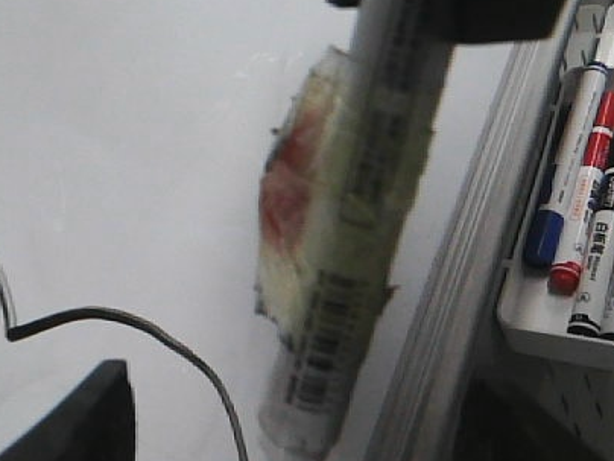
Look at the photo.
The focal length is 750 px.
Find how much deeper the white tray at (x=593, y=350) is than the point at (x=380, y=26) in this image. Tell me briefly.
Around 278 millimeters, I think.
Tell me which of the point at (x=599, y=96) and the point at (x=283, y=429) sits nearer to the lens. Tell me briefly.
The point at (x=283, y=429) is closer to the camera.
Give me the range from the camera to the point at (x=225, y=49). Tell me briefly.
Around 245 millimeters.
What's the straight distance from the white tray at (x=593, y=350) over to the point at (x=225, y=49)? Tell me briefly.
About 238 millimeters.
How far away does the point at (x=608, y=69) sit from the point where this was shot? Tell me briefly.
The point at (x=608, y=69) sits about 474 millimeters away.
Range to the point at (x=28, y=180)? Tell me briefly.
The depth is 203 millimeters.
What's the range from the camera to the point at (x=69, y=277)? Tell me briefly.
Roughly 197 millimeters.
